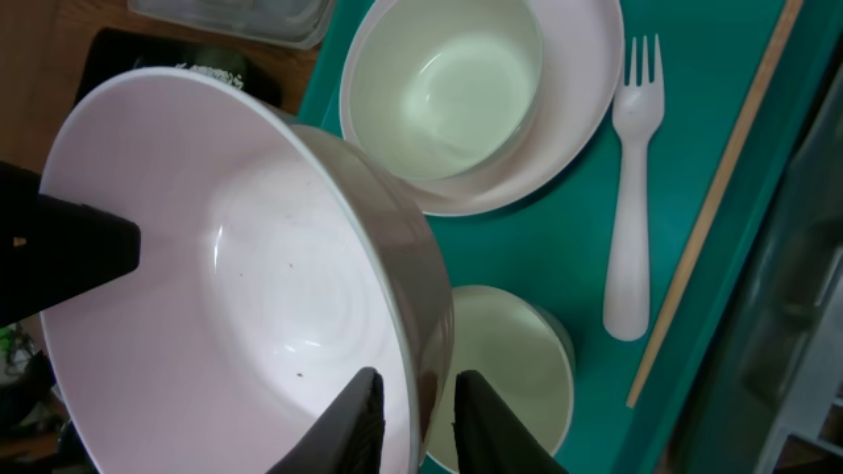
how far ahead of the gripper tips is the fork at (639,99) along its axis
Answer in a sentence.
Depth-wise, along the approach, the fork at (639,99) lies in front of the fingers by 16.5 centimetres.

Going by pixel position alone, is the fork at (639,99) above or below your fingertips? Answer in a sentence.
The fork at (639,99) appears above the fingertips in the picture.

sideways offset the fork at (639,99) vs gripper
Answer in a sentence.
The lateral move that lines the hand up with the fork at (639,99) is 11.7 centimetres right.

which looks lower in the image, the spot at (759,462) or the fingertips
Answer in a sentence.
In the image, the spot at (759,462) appears lower than the fingertips.

